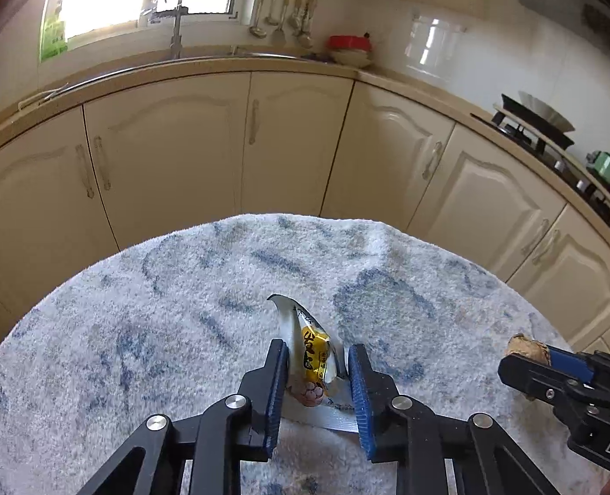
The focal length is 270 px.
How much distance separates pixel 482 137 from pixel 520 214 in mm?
240

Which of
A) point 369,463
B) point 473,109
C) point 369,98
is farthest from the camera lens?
point 473,109

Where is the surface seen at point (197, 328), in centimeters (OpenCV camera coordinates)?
(-5.9, 4.3, 13.9)

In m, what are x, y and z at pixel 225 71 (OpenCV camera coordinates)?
(-0.189, -0.422, 0.535)

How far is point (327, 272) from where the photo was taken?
184 millimetres

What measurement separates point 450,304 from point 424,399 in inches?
3.16

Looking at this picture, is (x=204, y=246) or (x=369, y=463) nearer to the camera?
(x=369, y=463)

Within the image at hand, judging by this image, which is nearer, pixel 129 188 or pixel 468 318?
pixel 468 318

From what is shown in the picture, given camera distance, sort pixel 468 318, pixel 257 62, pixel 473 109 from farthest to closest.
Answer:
pixel 473 109 → pixel 257 62 → pixel 468 318

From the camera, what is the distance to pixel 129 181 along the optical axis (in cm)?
54.2

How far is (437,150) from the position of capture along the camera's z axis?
0.733 meters

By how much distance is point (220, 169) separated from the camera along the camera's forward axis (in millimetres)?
721

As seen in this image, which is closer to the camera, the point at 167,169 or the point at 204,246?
the point at 204,246

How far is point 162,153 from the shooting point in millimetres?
567

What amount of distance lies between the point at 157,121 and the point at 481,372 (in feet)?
2.241

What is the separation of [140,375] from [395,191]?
92.8 cm

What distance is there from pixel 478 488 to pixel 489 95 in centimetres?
139.8

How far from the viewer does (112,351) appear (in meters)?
0.117

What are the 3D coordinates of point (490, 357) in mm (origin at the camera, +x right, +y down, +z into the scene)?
(130, 73, 150)

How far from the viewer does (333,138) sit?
95.8 cm

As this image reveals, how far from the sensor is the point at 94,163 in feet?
1.469

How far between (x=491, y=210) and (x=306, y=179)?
25.41 inches

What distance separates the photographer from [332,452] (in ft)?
0.329
